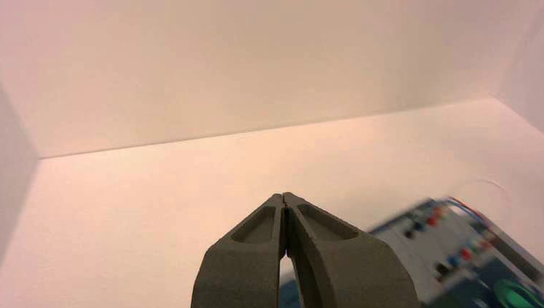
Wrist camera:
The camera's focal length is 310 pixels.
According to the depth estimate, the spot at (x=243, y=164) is 62 centimetres from the camera.
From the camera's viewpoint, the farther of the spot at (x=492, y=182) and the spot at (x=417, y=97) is the spot at (x=417, y=97).
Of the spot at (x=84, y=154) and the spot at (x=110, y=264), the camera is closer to the spot at (x=110, y=264).
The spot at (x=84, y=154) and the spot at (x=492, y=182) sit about 81 centimetres from each other.
